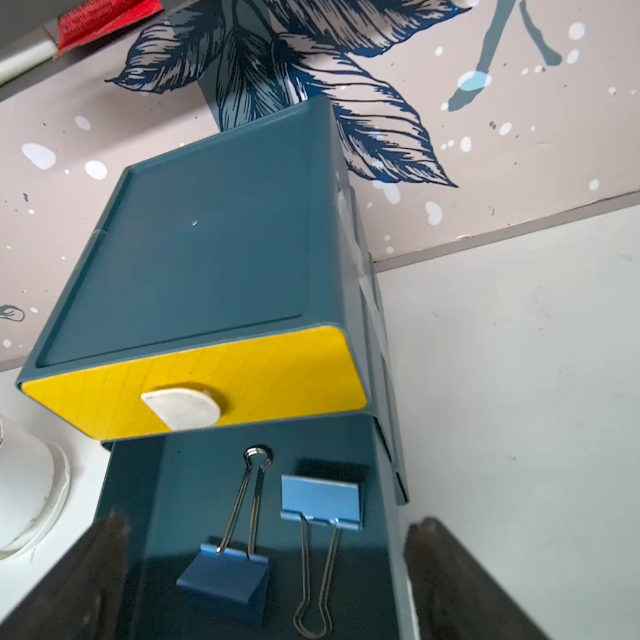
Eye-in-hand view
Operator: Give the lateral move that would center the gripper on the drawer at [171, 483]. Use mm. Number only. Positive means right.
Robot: -72
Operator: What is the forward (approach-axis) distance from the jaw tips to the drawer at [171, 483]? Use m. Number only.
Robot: 0.166
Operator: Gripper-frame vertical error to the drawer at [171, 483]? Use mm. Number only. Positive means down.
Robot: 174
